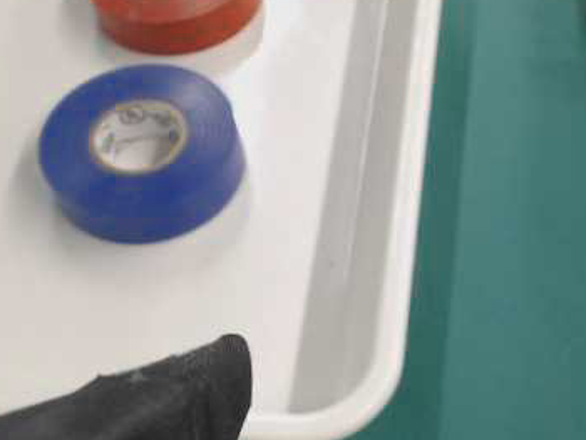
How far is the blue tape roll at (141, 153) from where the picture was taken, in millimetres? approx. 418 millimeters
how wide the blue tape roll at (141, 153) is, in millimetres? approx. 72 millimeters
